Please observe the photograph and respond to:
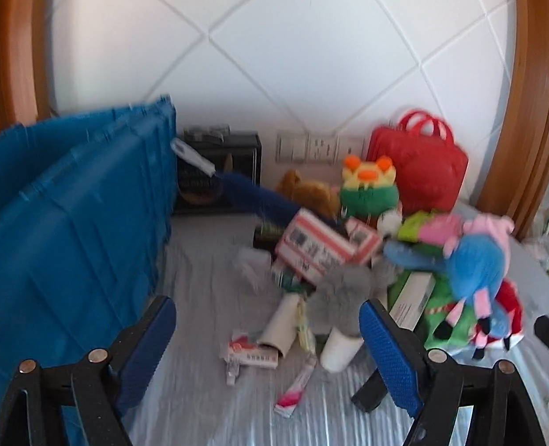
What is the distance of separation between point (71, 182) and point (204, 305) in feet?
1.03

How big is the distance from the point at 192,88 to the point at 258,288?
1.540ft

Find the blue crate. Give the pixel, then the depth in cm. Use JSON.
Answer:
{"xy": [46, 237], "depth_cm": 11.8}

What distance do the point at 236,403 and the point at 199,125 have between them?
0.59 m

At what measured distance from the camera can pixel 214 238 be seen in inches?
22.29

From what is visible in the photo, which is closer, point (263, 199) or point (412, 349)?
point (412, 349)

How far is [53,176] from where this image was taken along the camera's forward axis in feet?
0.47

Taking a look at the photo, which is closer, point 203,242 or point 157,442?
point 157,442

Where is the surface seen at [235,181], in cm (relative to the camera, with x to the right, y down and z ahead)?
(-6.6, -7.0, 45.2)

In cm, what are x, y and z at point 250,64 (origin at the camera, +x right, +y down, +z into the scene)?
(-5.2, -36.9, 55.2)

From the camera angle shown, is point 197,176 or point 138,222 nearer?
point 138,222

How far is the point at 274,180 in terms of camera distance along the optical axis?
2.399ft

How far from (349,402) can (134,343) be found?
33.3cm

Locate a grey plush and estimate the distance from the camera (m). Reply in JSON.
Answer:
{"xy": [341, 295], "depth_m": 0.312}

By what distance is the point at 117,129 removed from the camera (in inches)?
9.48

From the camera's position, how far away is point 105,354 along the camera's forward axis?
6.5 cm

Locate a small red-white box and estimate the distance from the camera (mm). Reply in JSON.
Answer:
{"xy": [253, 352], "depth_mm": 333}

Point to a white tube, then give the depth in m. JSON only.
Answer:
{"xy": [281, 321], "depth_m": 0.364}

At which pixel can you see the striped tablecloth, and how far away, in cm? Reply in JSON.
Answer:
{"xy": [222, 436], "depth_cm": 24.7}

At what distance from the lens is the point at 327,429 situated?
0.26 m

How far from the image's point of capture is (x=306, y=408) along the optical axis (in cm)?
28.9

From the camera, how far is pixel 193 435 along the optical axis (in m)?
0.24

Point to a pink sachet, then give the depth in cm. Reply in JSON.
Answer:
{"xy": [295, 387], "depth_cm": 31.1}
